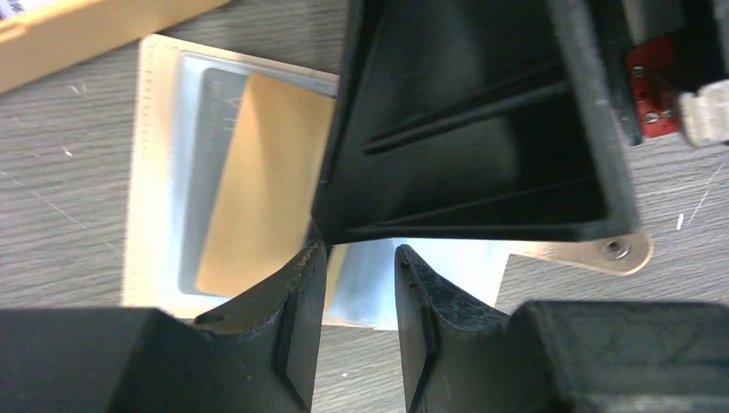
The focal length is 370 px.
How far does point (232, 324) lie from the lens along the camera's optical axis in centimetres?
6.9

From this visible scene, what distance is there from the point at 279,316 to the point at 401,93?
0.177ft

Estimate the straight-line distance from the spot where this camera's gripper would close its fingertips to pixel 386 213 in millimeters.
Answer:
54

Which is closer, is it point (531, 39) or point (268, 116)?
point (531, 39)

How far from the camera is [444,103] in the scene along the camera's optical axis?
0.08m

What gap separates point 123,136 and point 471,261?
0.494ft

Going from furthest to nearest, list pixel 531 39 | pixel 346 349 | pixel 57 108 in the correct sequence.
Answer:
pixel 346 349 → pixel 57 108 → pixel 531 39

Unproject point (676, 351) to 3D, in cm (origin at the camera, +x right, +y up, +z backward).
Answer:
(2.7, -1.2, -3.2)

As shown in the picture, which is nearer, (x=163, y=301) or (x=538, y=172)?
(x=538, y=172)

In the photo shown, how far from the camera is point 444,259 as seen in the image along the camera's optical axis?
0.17 m

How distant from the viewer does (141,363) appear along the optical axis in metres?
0.03

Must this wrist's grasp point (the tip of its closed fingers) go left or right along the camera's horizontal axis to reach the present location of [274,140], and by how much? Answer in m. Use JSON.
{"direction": "left", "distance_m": 0.031}

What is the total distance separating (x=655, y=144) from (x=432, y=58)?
0.563ft

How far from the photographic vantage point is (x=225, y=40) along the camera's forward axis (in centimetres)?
13.5

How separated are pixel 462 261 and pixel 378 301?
42 mm

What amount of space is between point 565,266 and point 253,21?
7.07 inches

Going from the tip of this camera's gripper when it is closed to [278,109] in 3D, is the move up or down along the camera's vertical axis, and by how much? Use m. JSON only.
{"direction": "up", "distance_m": 0.055}

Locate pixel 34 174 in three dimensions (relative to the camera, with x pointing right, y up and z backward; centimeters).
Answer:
(-11.7, 1.2, -13.1)

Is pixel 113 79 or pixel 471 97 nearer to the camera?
pixel 471 97

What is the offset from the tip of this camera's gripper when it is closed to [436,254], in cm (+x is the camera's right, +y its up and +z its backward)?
(3.4, -0.2, -1.5)

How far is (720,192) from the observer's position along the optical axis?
0.20 metres

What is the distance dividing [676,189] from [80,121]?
271 mm

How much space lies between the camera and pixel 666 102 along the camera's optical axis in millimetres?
71

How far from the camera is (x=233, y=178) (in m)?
0.14

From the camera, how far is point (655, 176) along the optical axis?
0.19 metres

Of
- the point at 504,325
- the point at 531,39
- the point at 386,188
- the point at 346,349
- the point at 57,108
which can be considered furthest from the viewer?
the point at 346,349

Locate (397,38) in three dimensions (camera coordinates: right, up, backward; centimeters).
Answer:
(0.7, 3.5, -7.5)
